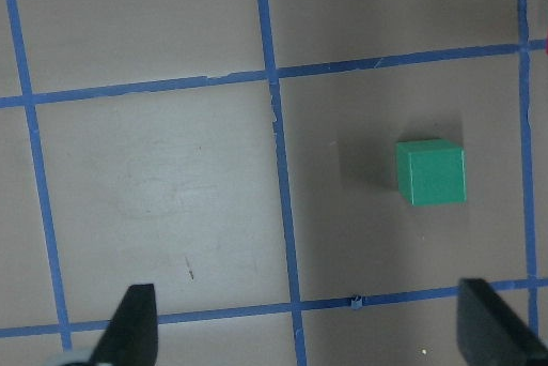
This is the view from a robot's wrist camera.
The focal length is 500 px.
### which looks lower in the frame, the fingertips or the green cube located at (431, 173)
the fingertips

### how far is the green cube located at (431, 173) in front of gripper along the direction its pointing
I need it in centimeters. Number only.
27.6

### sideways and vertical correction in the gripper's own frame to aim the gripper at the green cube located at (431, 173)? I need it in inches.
right: 5.2 / down: 1.0

